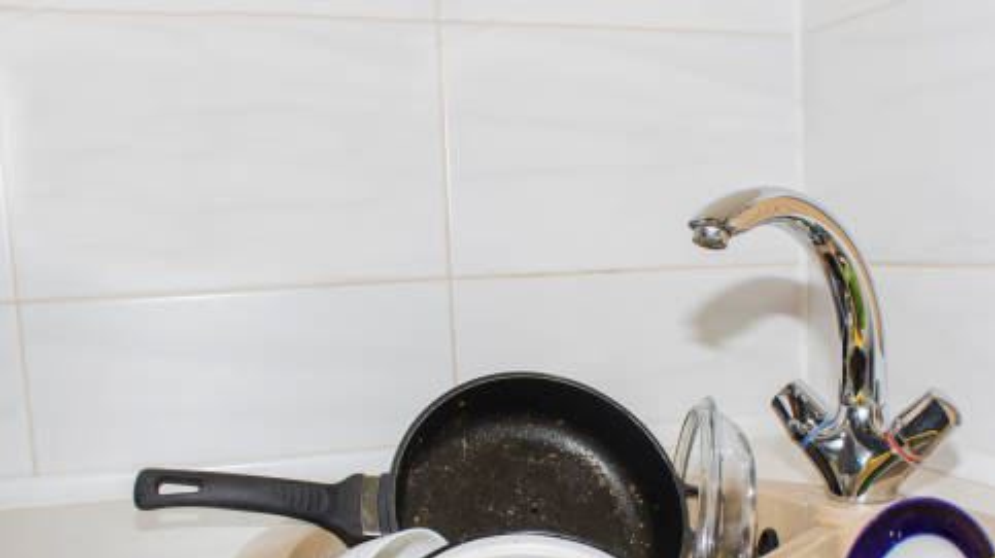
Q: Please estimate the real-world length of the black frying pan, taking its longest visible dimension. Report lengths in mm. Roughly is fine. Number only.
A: 466
